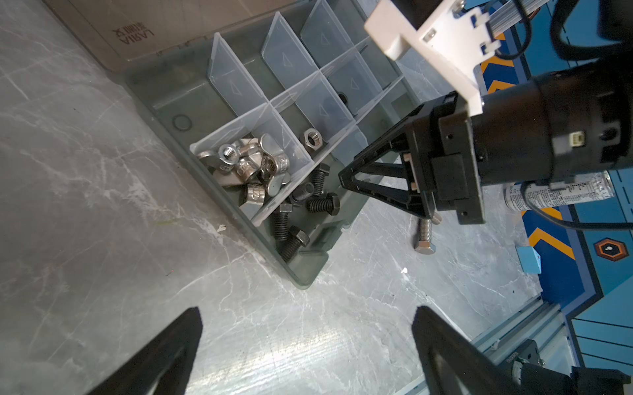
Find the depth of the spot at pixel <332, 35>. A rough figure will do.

It's 10 in away.

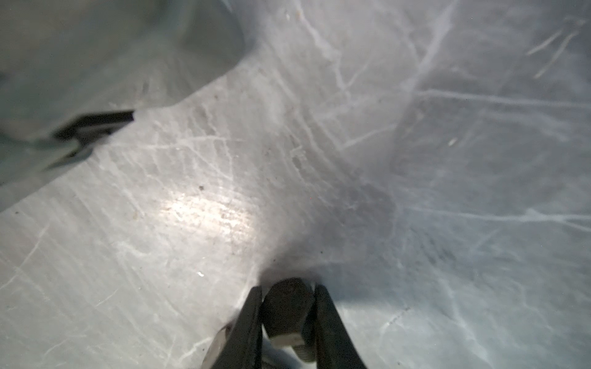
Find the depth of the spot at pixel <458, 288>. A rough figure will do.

It's 4 in away.

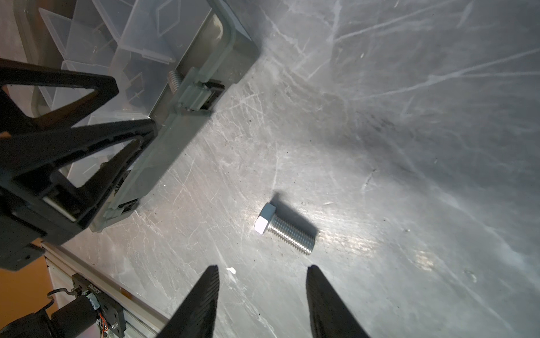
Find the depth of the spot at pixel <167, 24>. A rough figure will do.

It's 6 in away.

